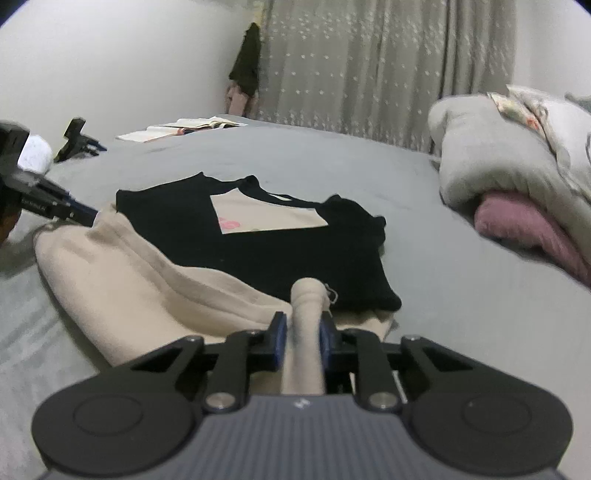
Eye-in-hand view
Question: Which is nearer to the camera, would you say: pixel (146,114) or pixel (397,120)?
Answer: Pixel (146,114)

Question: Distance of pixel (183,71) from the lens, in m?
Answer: 1.75 m

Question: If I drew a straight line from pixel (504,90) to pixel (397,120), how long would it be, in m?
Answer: 1.05 m

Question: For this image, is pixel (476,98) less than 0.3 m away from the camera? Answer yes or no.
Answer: No

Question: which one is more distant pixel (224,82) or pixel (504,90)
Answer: Pixel (224,82)

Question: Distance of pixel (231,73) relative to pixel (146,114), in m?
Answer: 0.94 m

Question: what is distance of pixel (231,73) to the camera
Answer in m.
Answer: 2.11 m

